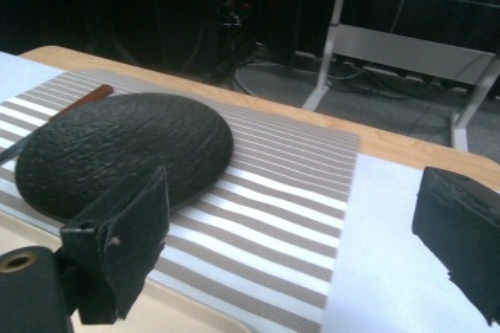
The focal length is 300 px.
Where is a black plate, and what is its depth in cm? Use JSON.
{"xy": [131, 133], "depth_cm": 34.7}
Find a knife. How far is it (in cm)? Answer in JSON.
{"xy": [100, 93], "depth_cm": 41.0}
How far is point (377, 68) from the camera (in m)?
1.980
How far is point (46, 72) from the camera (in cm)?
46.1
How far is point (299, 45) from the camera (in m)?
2.000
